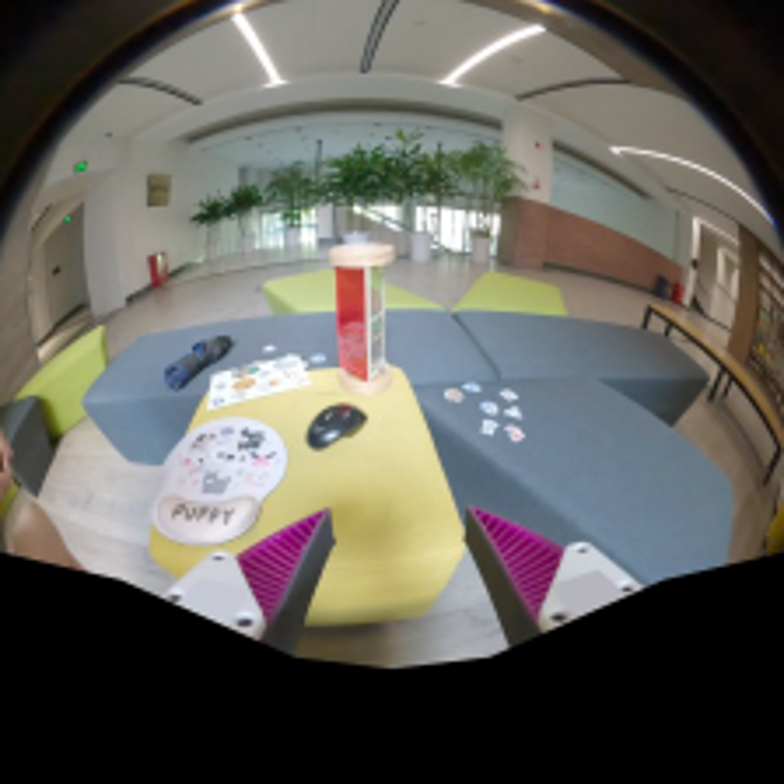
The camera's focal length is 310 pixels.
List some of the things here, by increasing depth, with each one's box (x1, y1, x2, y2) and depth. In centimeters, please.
red display tower: [329, 245, 396, 396]; 42.7 cm
black computer mouse: [308, 402, 368, 448]; 44.6 cm
blue-gray ottoman: [416, 378, 732, 584]; 47.4 cm
dark blue folded umbrella: [164, 336, 231, 392]; 62.1 cm
blue-gray ottoman: [455, 312, 707, 424]; 81.9 cm
green ottoman: [262, 270, 441, 315]; 125.3 cm
green ottoman: [452, 273, 567, 315]; 136.4 cm
green potted plant: [318, 144, 388, 242]; 308.8 cm
green potted plant: [448, 144, 528, 262]; 326.4 cm
red fire extinguisher box: [147, 252, 168, 287]; 370.2 cm
green potted plant: [189, 192, 228, 259]; 459.6 cm
green potted plant: [224, 186, 266, 252]; 465.9 cm
green potted plant: [266, 161, 318, 245]; 466.1 cm

